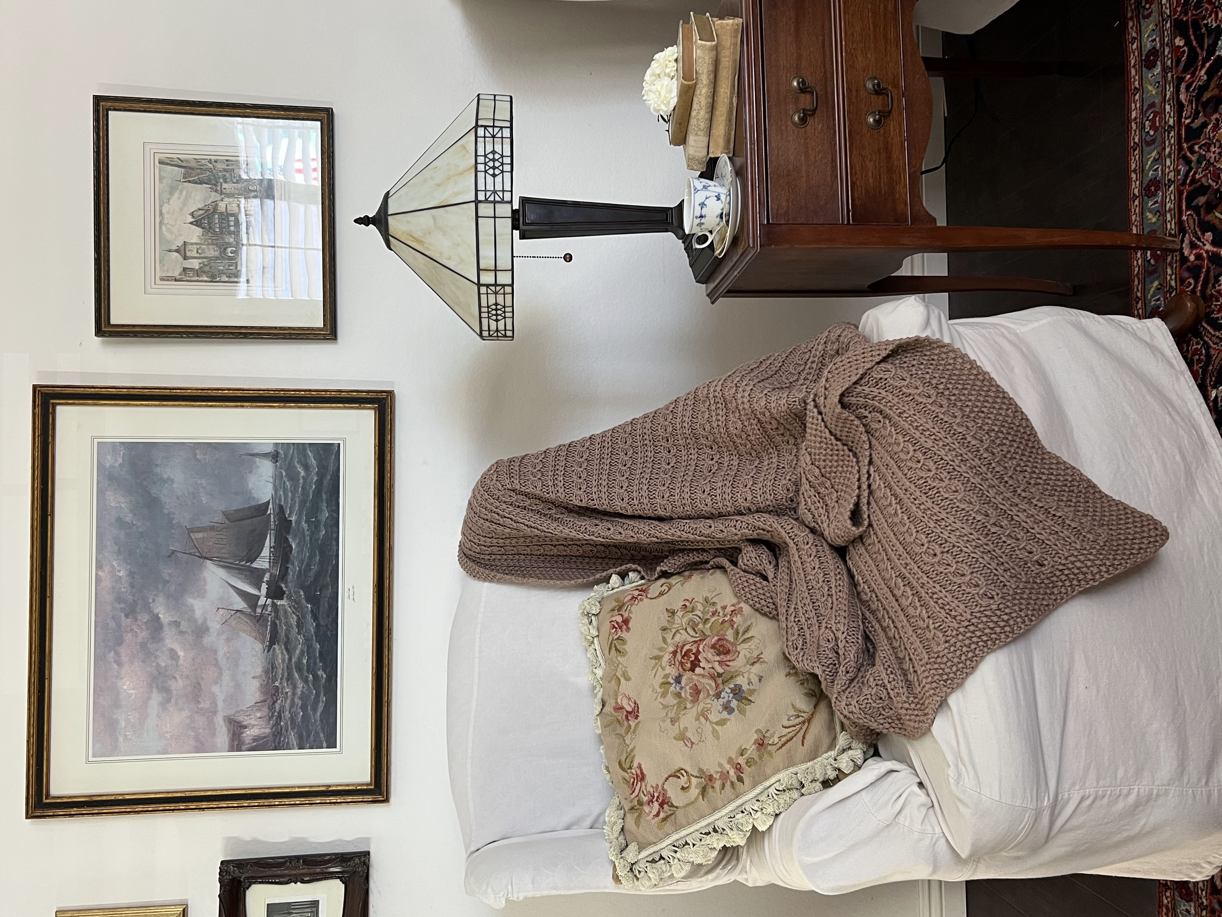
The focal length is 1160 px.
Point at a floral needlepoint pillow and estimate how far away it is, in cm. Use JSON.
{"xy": [700, 721], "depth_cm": 168.6}
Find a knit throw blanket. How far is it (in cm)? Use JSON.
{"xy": [830, 516], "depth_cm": 158.3}
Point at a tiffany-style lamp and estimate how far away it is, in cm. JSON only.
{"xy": [485, 218], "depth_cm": 171.9}
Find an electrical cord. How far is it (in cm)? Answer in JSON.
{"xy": [963, 129], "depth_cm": 234.4}
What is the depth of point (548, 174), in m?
2.212
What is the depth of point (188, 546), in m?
2.002
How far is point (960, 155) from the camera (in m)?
2.354
